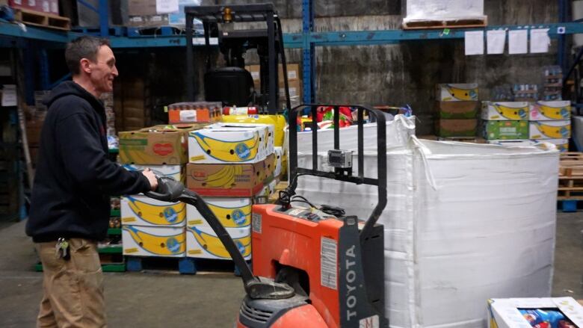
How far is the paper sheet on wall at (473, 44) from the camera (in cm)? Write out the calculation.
Edges: (474, 30), (474, 55)
Real size ≈ 36.7 cm
Size in the image = 55 - 30 = 25 px
Focal length ≈ 540 px
Depth = focal length · real size / size in the image = 540 · 36.7 / 25 = 792.7 cm
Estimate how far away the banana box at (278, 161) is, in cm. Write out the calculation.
Edges: (278, 146), (278, 178)
Real size ≈ 39.4 cm
Size in the image = 178 - 146 = 32 px
Depth = focal length · real size / size in the image = 540 · 39.4 / 32 = 664.9 cm
